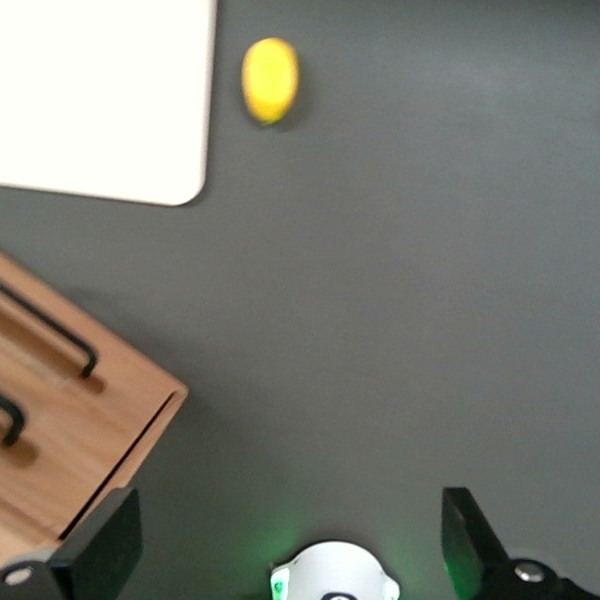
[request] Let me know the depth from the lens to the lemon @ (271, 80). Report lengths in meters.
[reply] 0.547 m
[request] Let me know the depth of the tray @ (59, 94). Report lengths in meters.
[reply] 0.590 m
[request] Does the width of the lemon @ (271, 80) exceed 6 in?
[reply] No
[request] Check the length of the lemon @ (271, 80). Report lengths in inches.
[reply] 3.4 in
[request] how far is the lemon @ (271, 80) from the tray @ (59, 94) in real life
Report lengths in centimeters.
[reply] 25.3 cm
